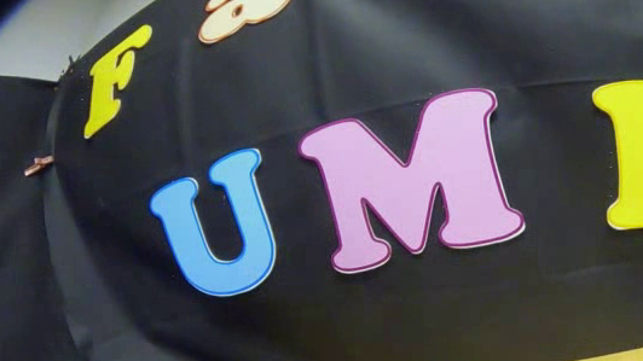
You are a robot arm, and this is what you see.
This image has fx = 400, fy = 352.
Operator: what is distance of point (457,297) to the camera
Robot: 63.6 cm
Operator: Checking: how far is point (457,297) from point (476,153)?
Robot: 29.7 cm
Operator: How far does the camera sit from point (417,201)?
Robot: 65.0 cm
